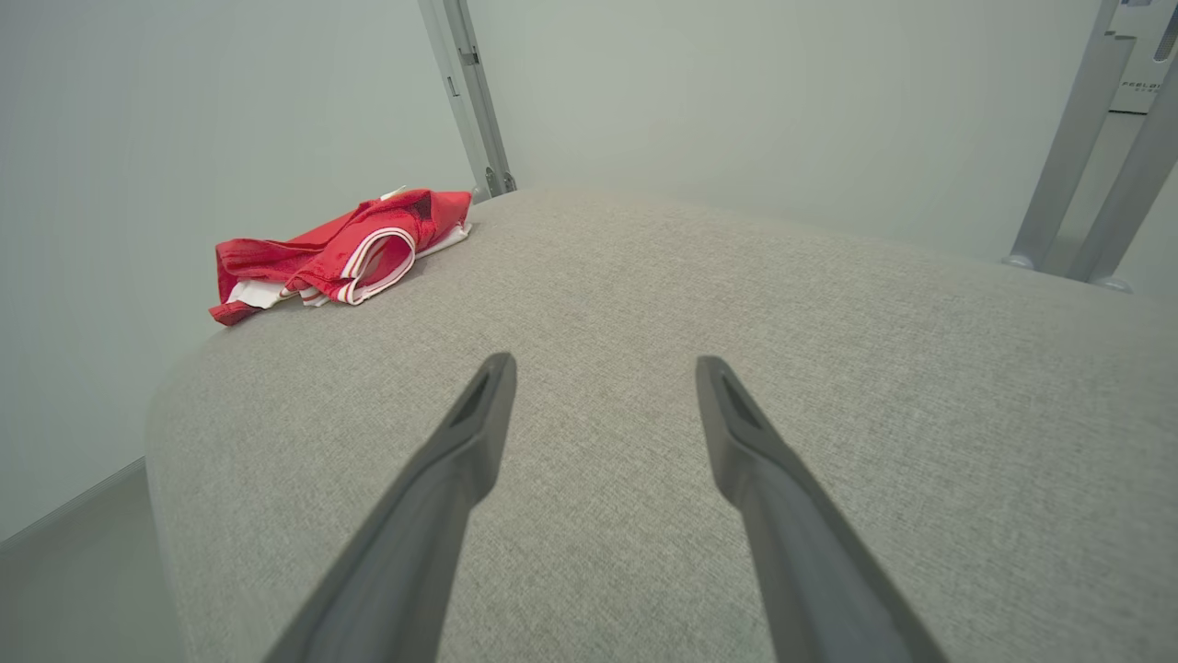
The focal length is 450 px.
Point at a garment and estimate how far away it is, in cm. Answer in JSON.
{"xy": [340, 248], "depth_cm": 40.1}
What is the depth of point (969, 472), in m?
0.17
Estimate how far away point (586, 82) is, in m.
0.81
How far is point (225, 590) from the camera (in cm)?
21.7
